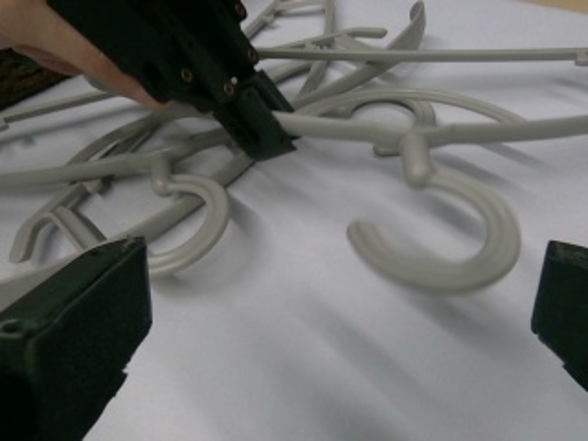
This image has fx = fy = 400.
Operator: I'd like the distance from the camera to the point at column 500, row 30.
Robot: Approximately 32.0 centimetres.
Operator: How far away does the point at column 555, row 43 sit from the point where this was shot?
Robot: It's 29.8 centimetres away.
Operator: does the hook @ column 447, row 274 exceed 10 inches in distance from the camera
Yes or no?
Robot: no
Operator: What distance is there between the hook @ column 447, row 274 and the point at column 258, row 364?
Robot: About 9.4 centimetres apart.
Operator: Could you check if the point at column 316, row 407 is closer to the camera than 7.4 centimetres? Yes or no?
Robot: no
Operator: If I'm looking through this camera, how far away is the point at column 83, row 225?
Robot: Approximately 22.2 centimetres.
